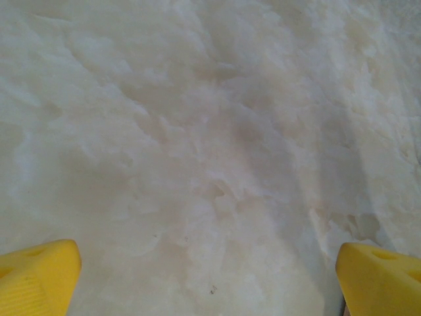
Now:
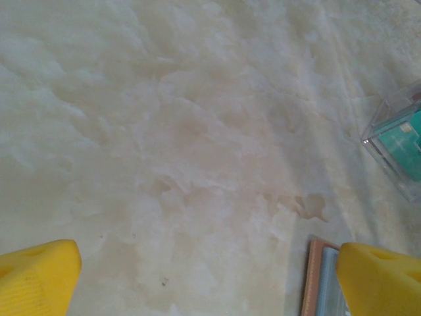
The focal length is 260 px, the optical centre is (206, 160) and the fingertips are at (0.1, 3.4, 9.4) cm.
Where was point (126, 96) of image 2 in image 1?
[187, 98]
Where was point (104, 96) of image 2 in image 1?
[167, 96]
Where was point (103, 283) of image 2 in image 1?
[154, 283]
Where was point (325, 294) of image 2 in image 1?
out of view
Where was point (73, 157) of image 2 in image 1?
[134, 154]
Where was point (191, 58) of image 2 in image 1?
[250, 65]
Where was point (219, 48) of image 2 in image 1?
[277, 57]
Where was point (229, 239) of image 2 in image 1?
[279, 253]
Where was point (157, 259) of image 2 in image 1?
[207, 265]
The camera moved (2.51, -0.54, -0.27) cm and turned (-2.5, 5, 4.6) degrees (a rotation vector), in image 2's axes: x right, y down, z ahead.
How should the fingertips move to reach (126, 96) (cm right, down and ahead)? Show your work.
In image 1: (187, 98)
Lens distortion: small
With the camera's turn undone = (187, 98) rotated by (2.5, -5, -4.6) degrees = (158, 88)
Shift in x = 158 - 126 = 32 px
Pixels from centre = 158 - 206 = -48 px
Depth = (focal length * move right - pixels from centre * move ahead) / shift = (260 * 2.51 - (-48) * (-0.27)) / 32 = (652.6 - 12.96) / 32 = 639.64 / 32 = 20.0 cm
Right of the camera = (x - centre x) * depth / focal length = (126 - 206) * 20.0 / 260 = -6.2 cm
Down from the camera = (y - centre y) * depth / focal length = (96 - 160) * 20.0 / 260 = -4.9 cm
From the fingertips = (right, down, depth) - fingertips = (-6.2, -4.9, 20.0) - (0.1, 3.4, 9.4) = (-6.3, -8.3, 10.6) cm
If I closed now, would that point be between the fingertips? no
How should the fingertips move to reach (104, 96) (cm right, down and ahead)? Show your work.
In image 1: (167, 96)
Lens distortion: small
With the camera's turn undone = (167, 96) rotated by (2.5, -5, -4.6) degrees = (137, 87)
Shift in x = 137 - 104 = 33 px
Pixels from centre = 137 - 206 = -69 px
Depth = (focal length * move right - pixels from centre * move ahead) / shift = (260 * 2.51 - (-69) * (-0.27)) / 33 = (652.6 - 18.63) / 33 = 633.97 / 33 = 19.2 cm
Right of the camera = (x - centre x) * depth / focal length = (104 - 206) * 19.2 / 260 = -7.5 cm
Down from the camera = (y - centre y) * depth / focal length = (96 - 160) * 19.2 / 260 = -4.7 cm
From the fingertips = (right, down, depth) - fingertips = (-7.5, -4.7, 19.2) - (0.1, 3.4, 9.4) = (-7.6, -8.1, 9.8) cm
If I closed now, would that point be between the fingertips? no
